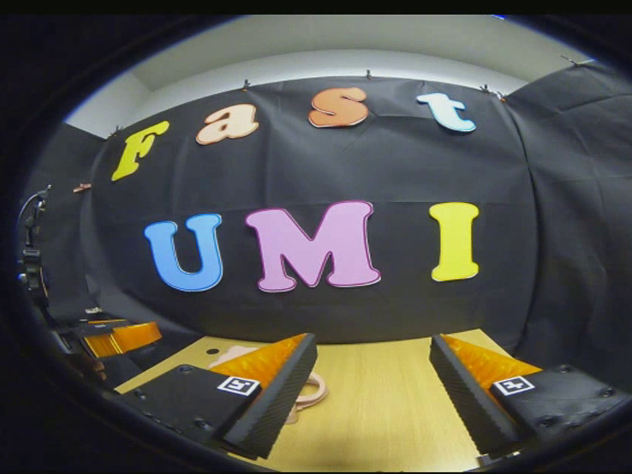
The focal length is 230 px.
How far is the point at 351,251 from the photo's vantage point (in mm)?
599

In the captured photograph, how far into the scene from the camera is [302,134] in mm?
610

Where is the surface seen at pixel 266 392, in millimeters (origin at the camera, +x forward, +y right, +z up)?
(68, -25, -68)

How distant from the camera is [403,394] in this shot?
1.093 feet

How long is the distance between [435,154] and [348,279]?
19.20 inches

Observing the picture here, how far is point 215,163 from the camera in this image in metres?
0.645

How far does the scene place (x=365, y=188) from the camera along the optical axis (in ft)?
1.932

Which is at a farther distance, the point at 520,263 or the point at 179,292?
the point at 179,292

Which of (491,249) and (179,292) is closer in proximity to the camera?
(491,249)

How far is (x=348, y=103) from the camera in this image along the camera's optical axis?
0.585 metres

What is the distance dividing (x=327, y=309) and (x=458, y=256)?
0.421 m

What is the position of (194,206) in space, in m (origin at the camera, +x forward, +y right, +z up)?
(0.653, -0.414, 0.124)

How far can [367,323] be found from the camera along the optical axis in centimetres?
60.4

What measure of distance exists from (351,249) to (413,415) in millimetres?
485

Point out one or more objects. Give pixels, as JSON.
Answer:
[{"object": "black cloth wall", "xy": [599, 221]}]

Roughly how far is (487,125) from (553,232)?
1.627ft

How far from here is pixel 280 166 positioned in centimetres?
62.1
